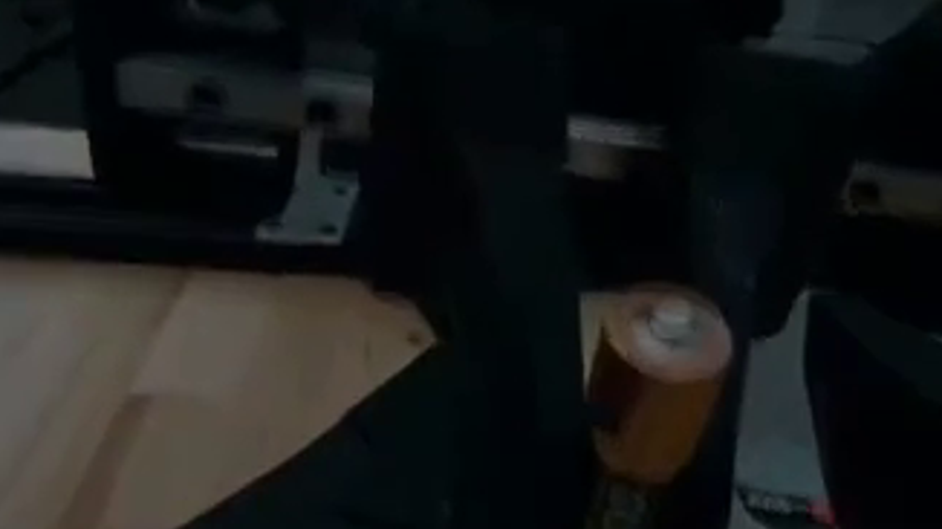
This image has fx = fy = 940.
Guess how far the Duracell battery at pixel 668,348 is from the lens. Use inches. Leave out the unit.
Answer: 3.8
